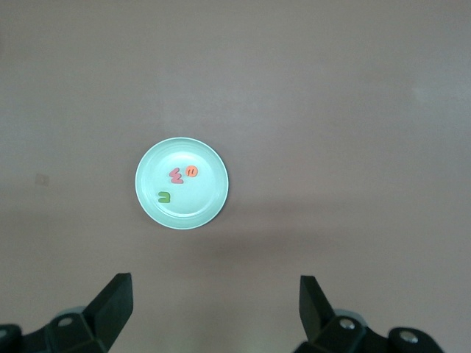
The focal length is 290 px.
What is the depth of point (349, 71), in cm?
60.6
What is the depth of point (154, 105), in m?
0.613
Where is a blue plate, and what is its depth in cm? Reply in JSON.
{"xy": [182, 180], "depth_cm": 62.6}
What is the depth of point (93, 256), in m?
0.647
